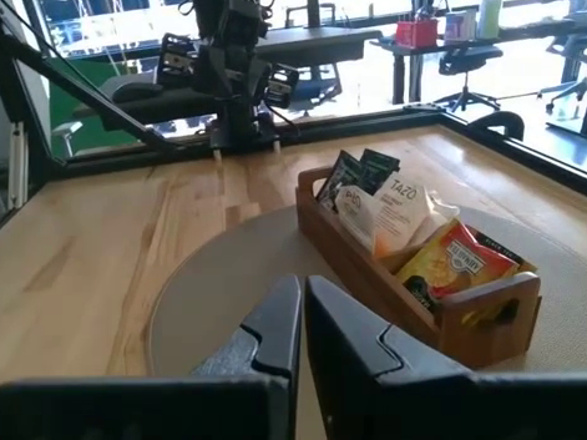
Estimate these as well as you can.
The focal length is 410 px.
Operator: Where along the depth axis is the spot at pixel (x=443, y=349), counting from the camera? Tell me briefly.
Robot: 252 millimeters or so.
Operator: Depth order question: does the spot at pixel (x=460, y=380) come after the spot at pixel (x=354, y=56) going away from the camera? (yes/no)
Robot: No
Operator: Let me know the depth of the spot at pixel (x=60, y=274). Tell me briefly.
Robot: The spot at pixel (x=60, y=274) sits about 408 millimeters away.
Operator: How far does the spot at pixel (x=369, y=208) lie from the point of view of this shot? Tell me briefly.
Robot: That's 346 millimeters.
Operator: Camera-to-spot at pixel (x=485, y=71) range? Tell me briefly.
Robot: Maybe 3645 millimeters.
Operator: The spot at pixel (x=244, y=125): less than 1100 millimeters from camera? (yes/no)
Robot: Yes
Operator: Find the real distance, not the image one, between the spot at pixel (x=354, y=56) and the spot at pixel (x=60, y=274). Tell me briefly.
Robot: approx 872 millimeters
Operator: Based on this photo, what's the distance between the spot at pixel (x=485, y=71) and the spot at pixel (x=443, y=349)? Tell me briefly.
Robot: ~3994 millimeters
